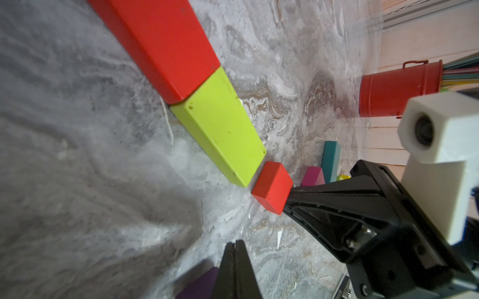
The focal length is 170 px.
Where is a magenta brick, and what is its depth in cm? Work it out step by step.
Position in the image: (312, 176)
Endpoints: (303, 176), (323, 175)
Span in pixels = √((323 − 303)² + (176 − 175)²) = 20 px
Actual span ≈ 2.3 cm
Distance = focal length × actual span ÷ span in pixels = 170 × 2.3 ÷ 20 = 19.5 cm
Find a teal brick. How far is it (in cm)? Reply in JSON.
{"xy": [330, 162], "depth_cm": 22.8}
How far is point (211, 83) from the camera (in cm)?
7.8
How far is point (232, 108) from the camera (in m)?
0.089
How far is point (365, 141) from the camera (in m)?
0.486
